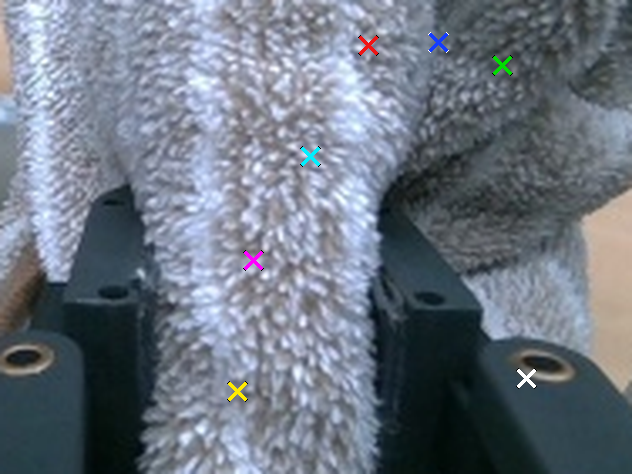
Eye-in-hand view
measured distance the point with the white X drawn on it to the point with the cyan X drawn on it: 0.031 meters
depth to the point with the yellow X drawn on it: 0.076 meters
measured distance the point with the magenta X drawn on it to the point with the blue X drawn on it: 0.036 meters
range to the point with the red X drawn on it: 0.084 meters
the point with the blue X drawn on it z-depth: 0.092 meters
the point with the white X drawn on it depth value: 0.072 meters
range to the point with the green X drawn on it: 0.091 meters
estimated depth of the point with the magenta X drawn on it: 0.078 meters
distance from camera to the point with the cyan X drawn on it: 0.081 meters
